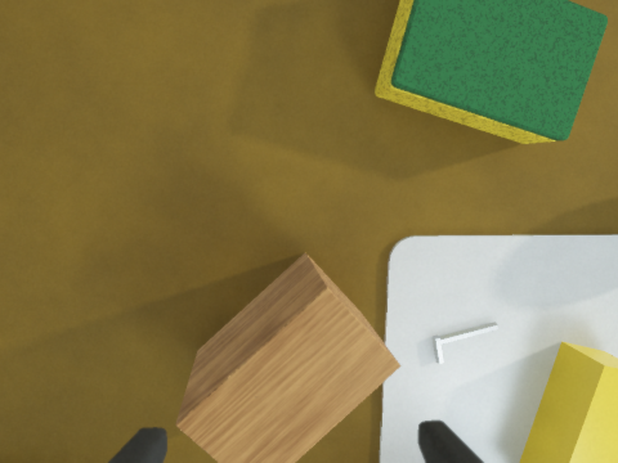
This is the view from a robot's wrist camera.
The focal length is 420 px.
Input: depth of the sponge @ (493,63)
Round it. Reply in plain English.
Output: Roughly 8 in from the viewpoint.
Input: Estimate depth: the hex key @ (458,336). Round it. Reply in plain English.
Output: 10 in.
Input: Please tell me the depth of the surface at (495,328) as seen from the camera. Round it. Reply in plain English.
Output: 10 in, roughly.
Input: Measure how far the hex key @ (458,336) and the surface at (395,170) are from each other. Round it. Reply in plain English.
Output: Approximately 4 in.
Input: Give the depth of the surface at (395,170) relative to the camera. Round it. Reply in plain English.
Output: Looks like 9 in.
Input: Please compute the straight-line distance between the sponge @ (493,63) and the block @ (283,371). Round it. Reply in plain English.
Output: Roughly 7 in in a straight line.
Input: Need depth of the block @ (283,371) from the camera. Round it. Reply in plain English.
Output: It's about 7 in away.
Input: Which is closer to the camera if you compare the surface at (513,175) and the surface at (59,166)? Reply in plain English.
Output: The surface at (59,166) is the nearer one.
